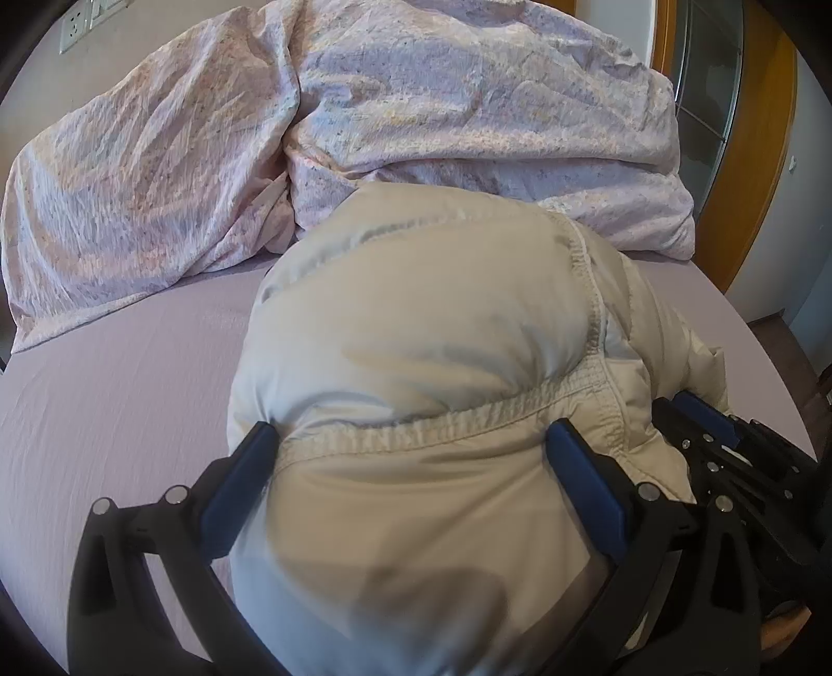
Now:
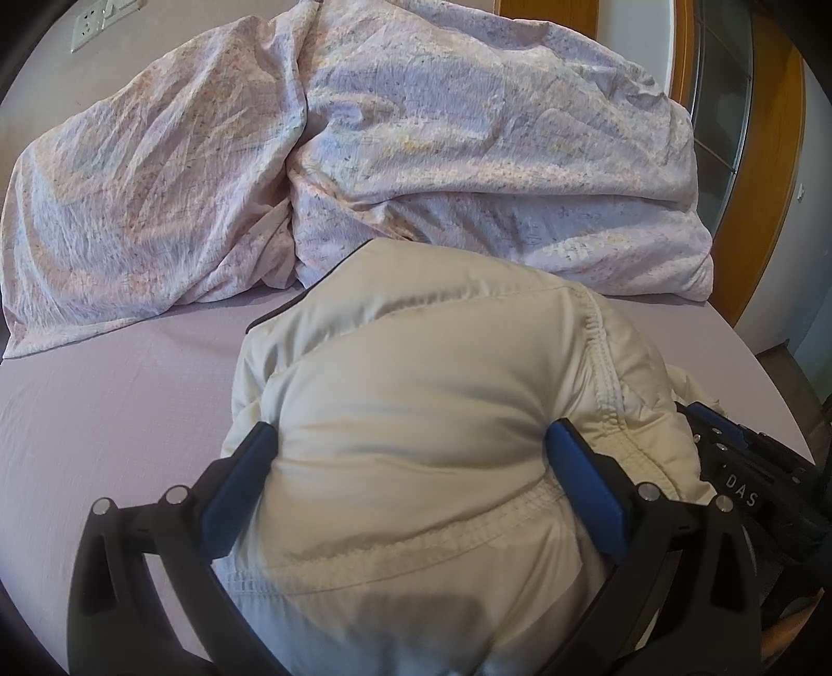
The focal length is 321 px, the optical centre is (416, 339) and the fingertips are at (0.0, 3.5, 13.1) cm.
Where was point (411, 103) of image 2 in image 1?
[396, 81]
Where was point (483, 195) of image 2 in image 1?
[465, 161]
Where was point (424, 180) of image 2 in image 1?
[409, 149]
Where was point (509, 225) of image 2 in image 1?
[490, 187]
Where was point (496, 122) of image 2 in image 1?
[475, 95]
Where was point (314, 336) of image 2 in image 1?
[308, 263]
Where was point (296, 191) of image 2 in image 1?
[293, 165]
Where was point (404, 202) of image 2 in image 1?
[392, 169]
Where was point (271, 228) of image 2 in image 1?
[272, 198]
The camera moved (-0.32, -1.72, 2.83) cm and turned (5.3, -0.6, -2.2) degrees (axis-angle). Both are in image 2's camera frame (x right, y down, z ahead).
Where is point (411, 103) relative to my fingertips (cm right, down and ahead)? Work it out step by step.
In image 1: (396, 81)
Lens distortion: too large to triangulate
Depth by eye ≈ 23.1 cm
Right of the camera ≈ -0.5 cm
Down from the camera ≈ -21.3 cm
From the fingertips = (right, down, depth) - fingertips = (-0.5, -21.3, 23.1) - (0.0, 3.5, 13.1) = (-0.5, -24.8, 10.0) cm
Between the fingers? no
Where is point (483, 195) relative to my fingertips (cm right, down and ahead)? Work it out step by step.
In image 1: (465, 161)
Lens distortion: too large to triangulate
Depth by eye ≈ 26.5 cm
Right of the camera ≈ 6.1 cm
Down from the camera ≈ -13.0 cm
From the fingertips = (right, down, depth) - fingertips = (6.1, -13.0, 26.5) - (0.0, 3.5, 13.1) = (6.1, -16.5, 13.4) cm
Between the fingers? no
